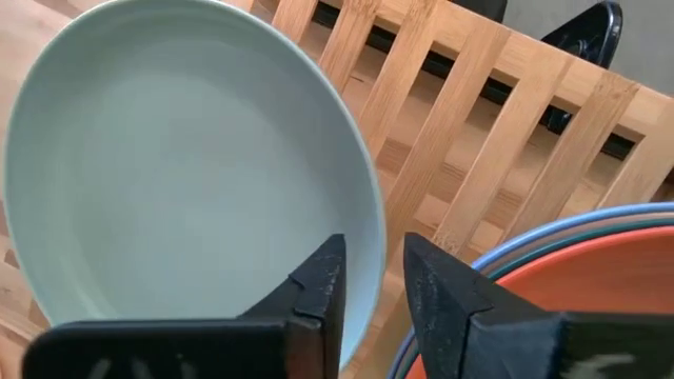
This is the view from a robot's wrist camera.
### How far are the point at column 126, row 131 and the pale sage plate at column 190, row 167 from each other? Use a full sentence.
A straight line from the point at column 126, row 131 to the pale sage plate at column 190, row 167 would be 0.036 m long.

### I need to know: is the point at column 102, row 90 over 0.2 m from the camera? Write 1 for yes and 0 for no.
0

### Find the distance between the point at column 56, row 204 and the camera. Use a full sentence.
The estimated depth of the point at column 56, row 204 from the camera is 0.173 m.

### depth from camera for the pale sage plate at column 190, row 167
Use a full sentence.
The distance between the lens and the pale sage plate at column 190, row 167 is 0.163 m.

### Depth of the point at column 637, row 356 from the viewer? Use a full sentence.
The distance between the camera and the point at column 637, row 356 comes out to 0.036 m.

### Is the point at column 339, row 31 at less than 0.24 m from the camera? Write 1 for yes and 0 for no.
1

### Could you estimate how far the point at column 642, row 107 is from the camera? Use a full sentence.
Relative to the camera, the point at column 642, row 107 sits at a depth of 0.134 m.

